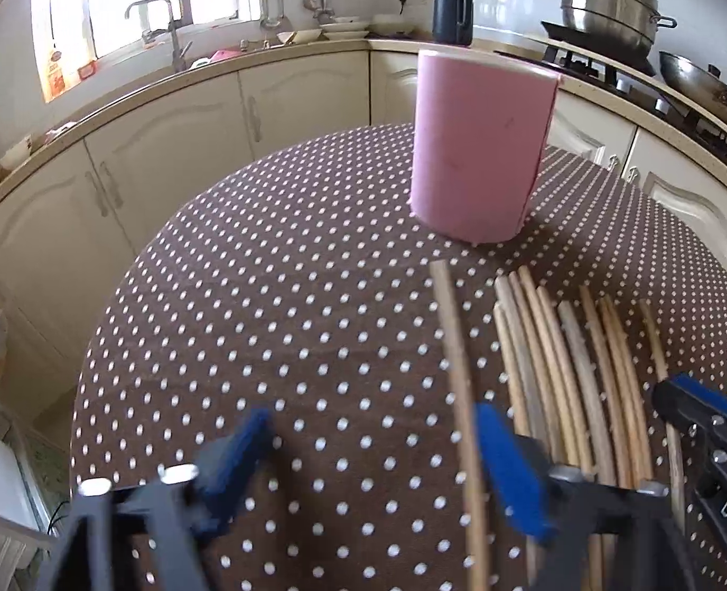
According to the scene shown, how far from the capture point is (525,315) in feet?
0.483

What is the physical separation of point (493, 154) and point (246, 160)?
2.848 feet

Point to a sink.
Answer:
[177, 57]

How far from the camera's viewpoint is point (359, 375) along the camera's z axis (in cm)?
13.2

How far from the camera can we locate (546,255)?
7.26 inches

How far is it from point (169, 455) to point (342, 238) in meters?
0.151

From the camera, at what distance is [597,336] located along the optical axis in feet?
0.446

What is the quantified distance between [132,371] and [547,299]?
0.723 feet

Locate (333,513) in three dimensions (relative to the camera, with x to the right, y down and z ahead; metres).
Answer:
(-0.011, 0.075, 0.094)

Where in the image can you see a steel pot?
(612, 6)

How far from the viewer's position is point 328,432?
0.115 metres

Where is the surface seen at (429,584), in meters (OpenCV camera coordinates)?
(0.022, 0.096, 0.074)

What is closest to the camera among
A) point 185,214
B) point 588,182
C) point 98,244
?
point 185,214

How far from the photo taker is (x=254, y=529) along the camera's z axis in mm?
88

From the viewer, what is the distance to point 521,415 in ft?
0.367

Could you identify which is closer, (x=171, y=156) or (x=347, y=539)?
(x=347, y=539)

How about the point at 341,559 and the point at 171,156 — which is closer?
the point at 341,559

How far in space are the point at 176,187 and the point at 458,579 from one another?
3.122 ft

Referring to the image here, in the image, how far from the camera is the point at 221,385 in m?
0.128
